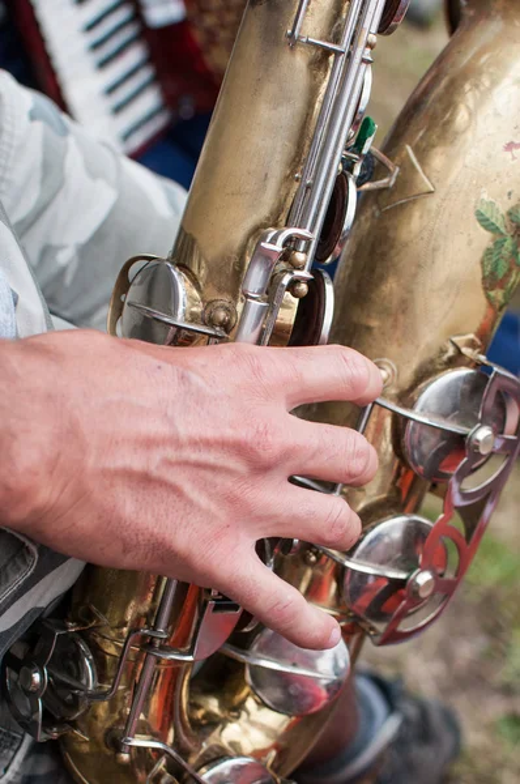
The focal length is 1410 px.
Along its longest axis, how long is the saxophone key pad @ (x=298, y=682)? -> 0.044 m
